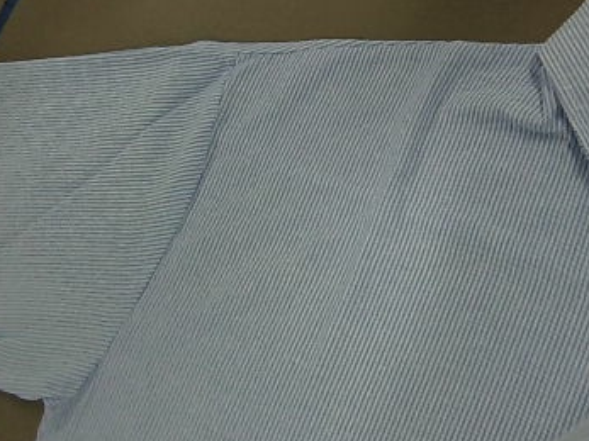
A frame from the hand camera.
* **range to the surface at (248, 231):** 17 inches.
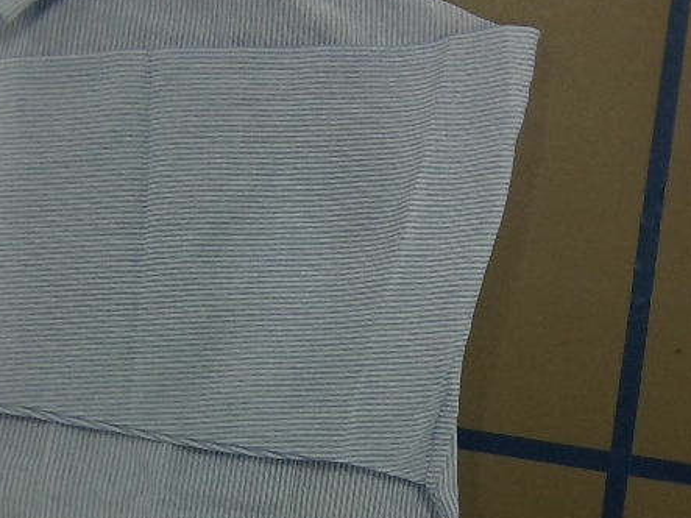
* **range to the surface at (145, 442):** 13 inches.
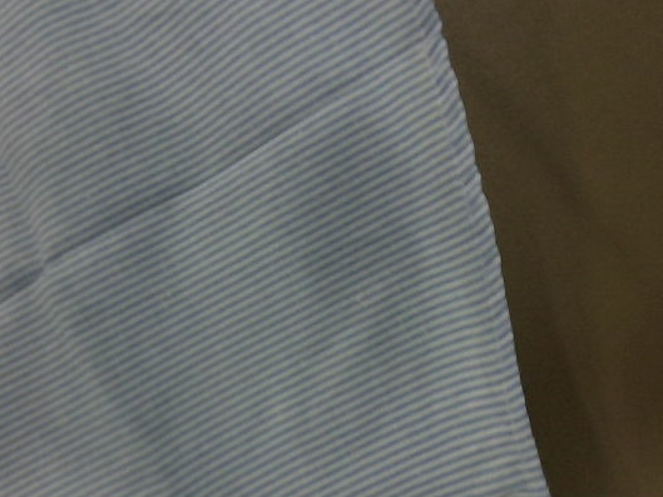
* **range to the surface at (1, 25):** 7 inches.
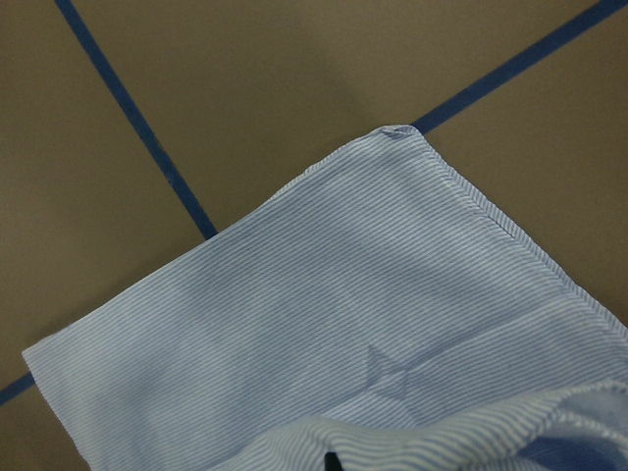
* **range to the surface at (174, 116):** 12 inches.
